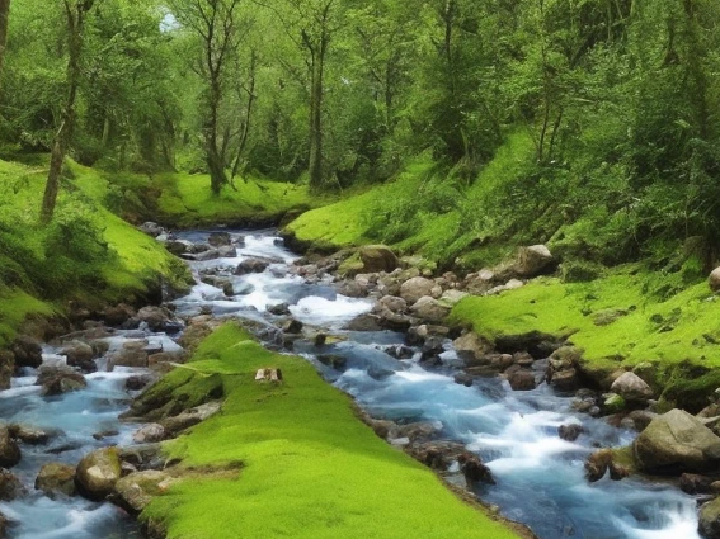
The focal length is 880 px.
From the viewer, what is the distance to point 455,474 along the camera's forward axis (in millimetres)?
12598

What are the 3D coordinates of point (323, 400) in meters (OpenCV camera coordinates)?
(-0.57, 2.04, 13.61)

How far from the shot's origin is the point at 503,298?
73.5 ft

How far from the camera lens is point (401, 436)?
558 inches

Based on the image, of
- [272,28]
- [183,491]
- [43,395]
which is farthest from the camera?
[272,28]

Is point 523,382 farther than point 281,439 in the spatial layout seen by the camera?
Yes

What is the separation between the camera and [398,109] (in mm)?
43176

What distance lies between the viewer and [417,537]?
330 inches

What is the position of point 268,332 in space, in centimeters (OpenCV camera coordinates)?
(-232, 163, 2239)

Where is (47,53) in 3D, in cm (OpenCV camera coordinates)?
(-1596, -1101, 4577)

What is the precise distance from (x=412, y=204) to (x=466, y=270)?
813 centimetres

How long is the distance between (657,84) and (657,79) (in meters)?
0.16

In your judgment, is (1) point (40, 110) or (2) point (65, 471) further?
(1) point (40, 110)

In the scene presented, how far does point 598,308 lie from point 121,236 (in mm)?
16841

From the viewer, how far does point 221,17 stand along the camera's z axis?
45307 millimetres

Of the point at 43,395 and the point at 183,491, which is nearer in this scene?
the point at 183,491

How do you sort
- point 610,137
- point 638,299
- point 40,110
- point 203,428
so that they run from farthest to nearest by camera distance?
point 40,110 > point 610,137 > point 638,299 > point 203,428

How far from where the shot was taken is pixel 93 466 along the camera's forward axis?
1132 centimetres

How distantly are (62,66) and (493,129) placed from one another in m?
16.0

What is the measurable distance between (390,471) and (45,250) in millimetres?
15228

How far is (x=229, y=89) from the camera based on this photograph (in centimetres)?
6202

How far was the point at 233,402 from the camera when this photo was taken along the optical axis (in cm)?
1351

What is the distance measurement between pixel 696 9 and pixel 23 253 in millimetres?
17843
